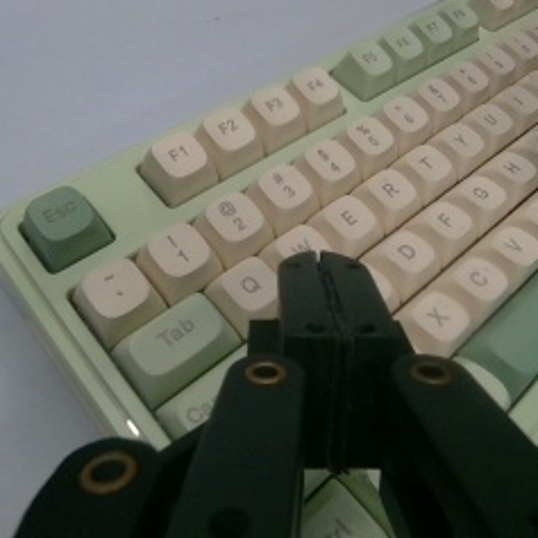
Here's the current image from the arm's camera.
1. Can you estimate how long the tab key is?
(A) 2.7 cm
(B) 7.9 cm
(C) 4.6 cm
(A)
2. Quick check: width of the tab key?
1.8 cm.
